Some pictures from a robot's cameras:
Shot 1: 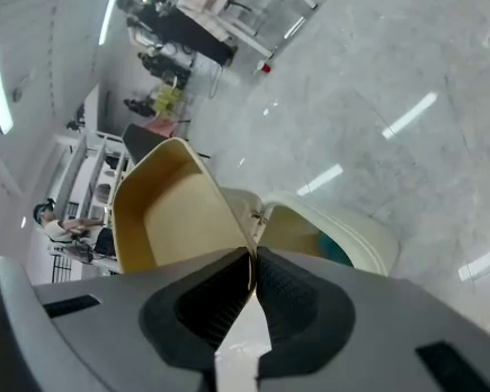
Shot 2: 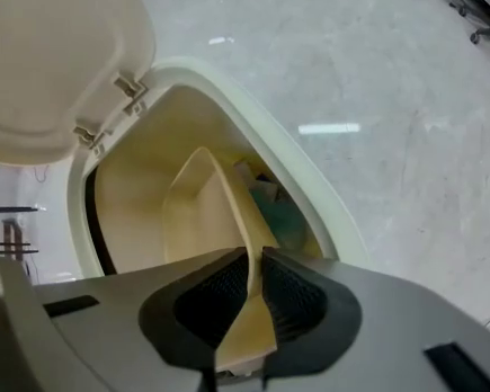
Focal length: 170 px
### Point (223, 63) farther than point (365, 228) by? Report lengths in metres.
Approximately 0.138 m.

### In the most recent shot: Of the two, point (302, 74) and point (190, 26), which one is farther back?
Point (190, 26) is further.

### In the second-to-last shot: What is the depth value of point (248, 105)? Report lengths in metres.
Maybe 1.197 m.

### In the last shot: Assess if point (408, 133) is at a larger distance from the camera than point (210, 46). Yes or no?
no

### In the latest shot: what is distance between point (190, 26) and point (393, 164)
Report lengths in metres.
Looks like 1.110 m.

